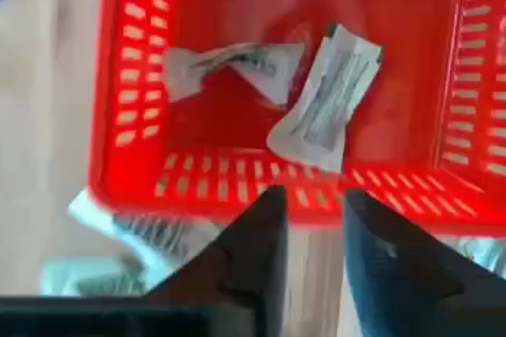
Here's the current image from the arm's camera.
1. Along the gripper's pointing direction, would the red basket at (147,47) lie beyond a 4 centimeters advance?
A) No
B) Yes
B) Yes
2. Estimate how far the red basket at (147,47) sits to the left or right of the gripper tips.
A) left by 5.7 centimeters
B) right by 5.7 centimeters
A) left by 5.7 centimeters
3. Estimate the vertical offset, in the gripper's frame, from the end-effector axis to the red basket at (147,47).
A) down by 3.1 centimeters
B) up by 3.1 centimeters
B) up by 3.1 centimeters
